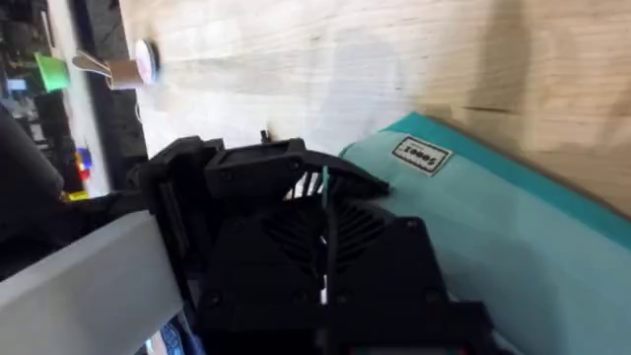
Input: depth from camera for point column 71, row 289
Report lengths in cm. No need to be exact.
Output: 14cm
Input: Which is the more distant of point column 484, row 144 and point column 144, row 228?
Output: point column 484, row 144
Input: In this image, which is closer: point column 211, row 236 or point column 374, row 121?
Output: point column 211, row 236
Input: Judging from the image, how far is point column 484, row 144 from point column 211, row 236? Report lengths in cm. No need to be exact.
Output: 18cm
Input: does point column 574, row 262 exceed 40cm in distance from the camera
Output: no
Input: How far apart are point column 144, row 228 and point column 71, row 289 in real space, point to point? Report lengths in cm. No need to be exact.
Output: 4cm
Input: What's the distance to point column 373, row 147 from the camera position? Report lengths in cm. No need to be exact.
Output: 25cm
